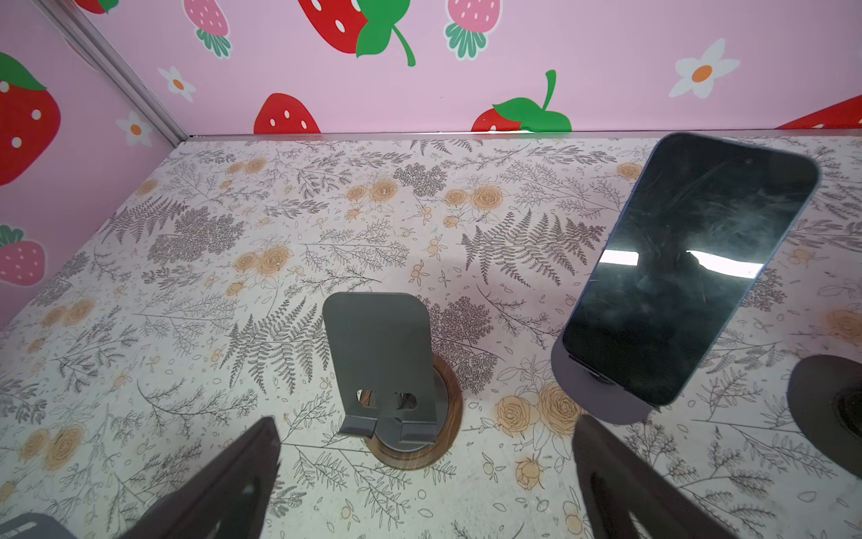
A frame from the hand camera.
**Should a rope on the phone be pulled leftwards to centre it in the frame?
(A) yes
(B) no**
A

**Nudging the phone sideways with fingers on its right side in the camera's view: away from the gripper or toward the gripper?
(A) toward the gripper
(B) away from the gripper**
A

